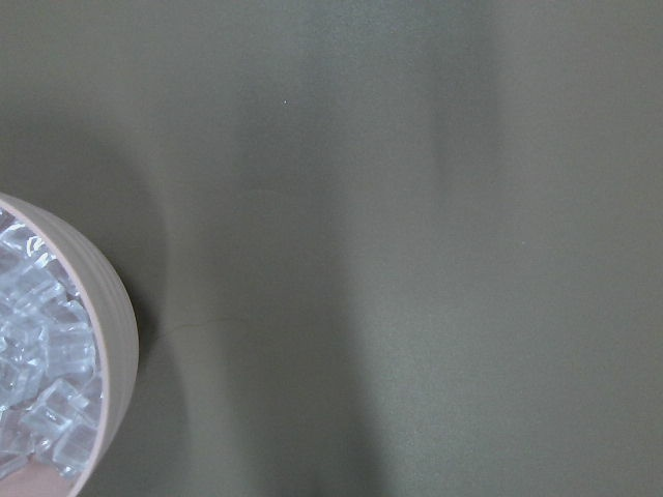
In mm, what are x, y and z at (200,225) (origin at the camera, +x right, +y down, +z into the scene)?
(-89, -15, 322)

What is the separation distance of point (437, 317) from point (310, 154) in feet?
0.440

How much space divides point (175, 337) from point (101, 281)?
0.088 m

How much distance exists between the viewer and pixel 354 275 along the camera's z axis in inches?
12.38

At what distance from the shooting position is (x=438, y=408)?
0.316 meters

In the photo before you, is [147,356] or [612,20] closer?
[612,20]

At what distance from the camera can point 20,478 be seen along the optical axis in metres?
0.300

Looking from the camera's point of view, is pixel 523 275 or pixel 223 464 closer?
pixel 523 275

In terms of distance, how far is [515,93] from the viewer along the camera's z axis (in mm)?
294

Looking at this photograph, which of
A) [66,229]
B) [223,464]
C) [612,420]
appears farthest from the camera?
[223,464]

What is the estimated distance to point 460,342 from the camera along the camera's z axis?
311 millimetres

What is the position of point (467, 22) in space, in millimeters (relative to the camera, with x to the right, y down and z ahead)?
(83, -138, 293)

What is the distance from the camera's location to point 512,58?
293 millimetres

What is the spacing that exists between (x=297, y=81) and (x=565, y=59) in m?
0.164

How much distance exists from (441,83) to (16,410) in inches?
12.81

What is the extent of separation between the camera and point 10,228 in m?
0.258

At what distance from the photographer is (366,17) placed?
0.982 ft

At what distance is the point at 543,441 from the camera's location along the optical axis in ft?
1.021

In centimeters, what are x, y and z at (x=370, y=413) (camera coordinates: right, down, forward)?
(2.5, 11.2, 32.2)

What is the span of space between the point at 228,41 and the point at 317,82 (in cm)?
6.4

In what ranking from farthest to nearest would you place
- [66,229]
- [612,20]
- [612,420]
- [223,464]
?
[223,464] > [612,420] > [612,20] > [66,229]

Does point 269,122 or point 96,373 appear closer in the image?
point 96,373

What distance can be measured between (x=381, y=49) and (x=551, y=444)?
0.907ft
